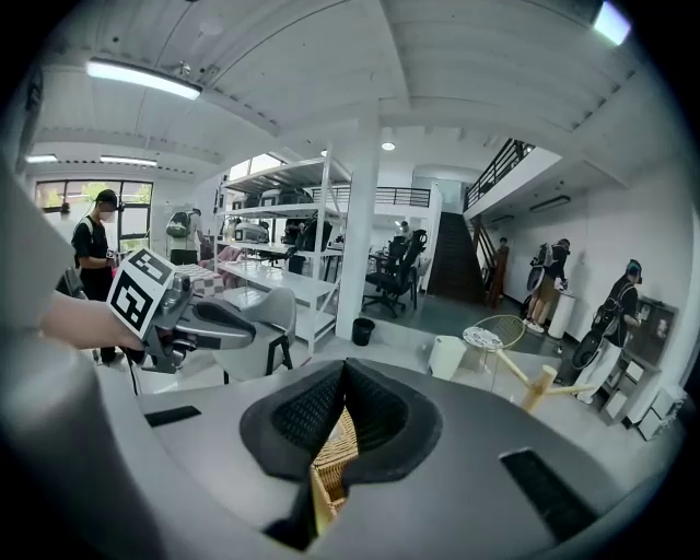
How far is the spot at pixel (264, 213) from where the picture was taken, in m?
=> About 1.86 m from the camera.
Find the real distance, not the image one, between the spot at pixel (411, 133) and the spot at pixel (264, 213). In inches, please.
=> roughly 263 in
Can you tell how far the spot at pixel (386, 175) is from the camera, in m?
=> Around 6.56 m.
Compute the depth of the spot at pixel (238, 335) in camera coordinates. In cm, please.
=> 19 cm from the camera.
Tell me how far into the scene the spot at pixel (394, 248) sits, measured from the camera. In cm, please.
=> I'd estimate 355 cm.
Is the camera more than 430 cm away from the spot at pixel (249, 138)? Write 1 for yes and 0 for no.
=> 0
